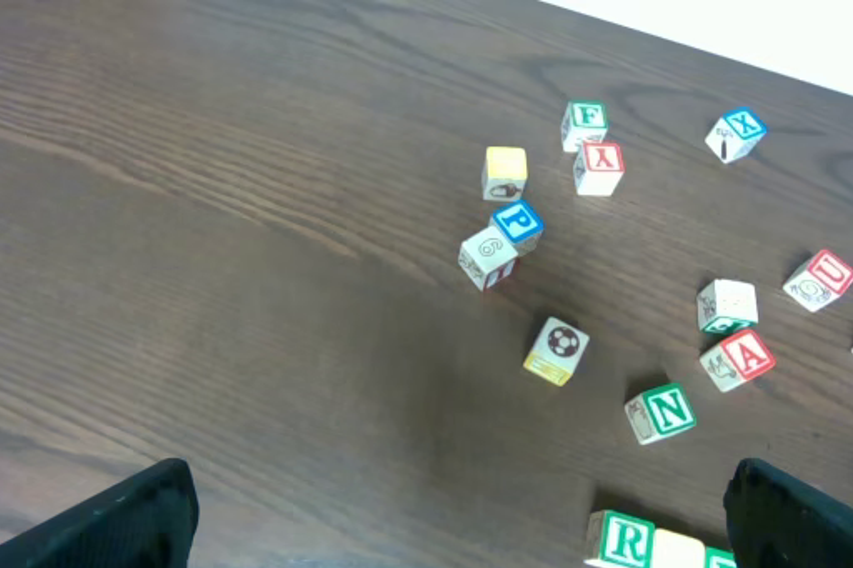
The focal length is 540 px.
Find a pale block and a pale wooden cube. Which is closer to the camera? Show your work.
Pale block: at (507, 159), depth ≈ 41.9 cm
Pale wooden cube: at (558, 348), depth ≈ 35.4 cm
Compare the depths: 35.4 < 41.9
Closer: pale wooden cube
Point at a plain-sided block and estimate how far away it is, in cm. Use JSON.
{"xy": [725, 298], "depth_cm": 38.2}
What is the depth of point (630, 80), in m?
0.514
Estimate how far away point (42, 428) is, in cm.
33.2
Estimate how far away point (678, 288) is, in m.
0.418
